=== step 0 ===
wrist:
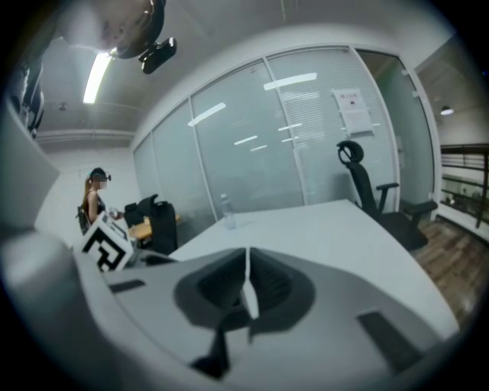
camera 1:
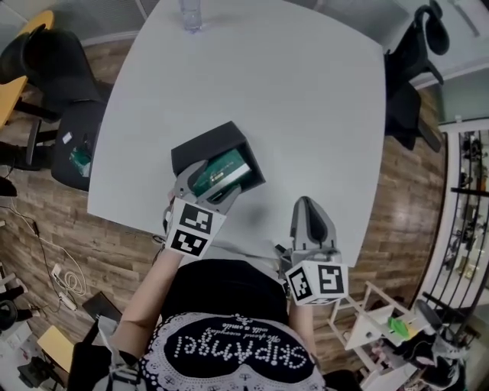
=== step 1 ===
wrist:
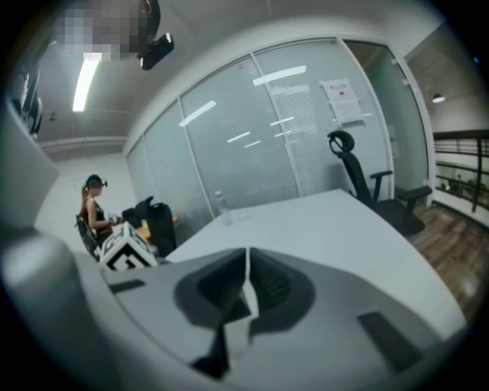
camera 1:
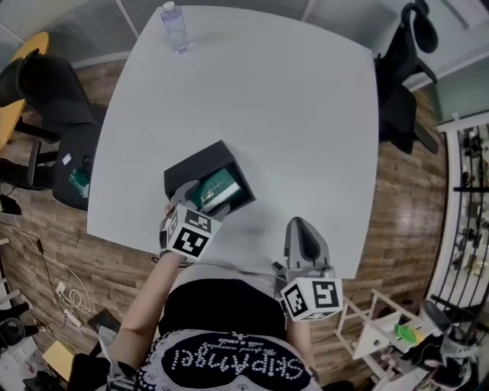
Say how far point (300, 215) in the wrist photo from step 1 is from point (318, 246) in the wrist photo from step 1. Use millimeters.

252 mm

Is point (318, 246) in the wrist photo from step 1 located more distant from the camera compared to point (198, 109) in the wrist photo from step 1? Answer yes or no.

no

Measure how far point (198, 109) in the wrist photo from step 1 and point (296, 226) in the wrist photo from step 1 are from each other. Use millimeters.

1581 mm

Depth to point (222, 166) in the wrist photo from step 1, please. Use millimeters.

1251 mm

